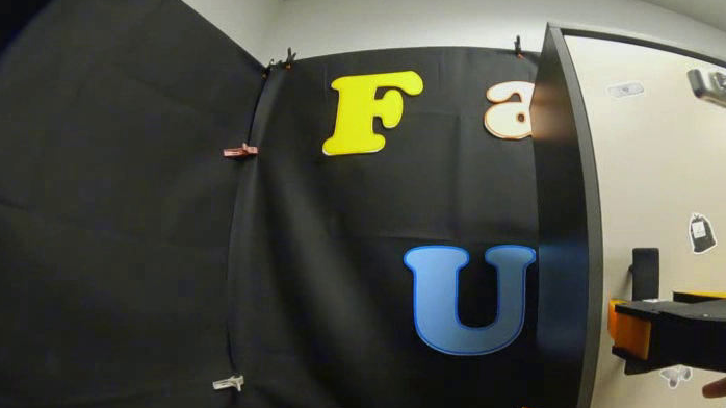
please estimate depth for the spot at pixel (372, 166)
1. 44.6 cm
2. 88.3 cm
2
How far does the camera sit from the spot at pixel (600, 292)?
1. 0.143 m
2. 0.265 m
2
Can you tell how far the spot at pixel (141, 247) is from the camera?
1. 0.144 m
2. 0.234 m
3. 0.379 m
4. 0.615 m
4
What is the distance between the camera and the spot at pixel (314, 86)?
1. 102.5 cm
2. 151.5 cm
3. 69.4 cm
1
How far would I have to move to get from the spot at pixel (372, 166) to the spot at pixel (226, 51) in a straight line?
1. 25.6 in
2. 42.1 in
1
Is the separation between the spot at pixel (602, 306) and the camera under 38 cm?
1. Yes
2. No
1
